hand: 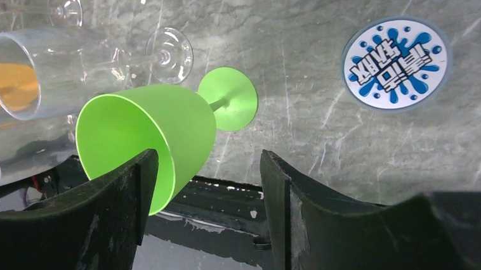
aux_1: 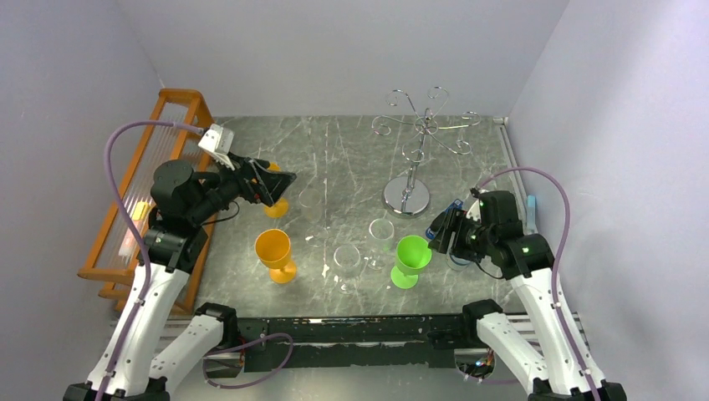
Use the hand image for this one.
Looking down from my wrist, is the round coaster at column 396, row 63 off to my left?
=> No
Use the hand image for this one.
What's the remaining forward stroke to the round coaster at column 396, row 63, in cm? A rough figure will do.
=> About 6 centimeters.
